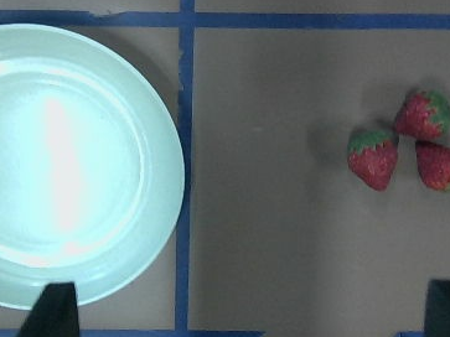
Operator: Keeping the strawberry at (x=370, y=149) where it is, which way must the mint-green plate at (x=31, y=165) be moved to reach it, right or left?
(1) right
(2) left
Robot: (1)
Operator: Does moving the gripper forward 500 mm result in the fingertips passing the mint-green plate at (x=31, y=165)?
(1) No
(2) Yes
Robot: (2)
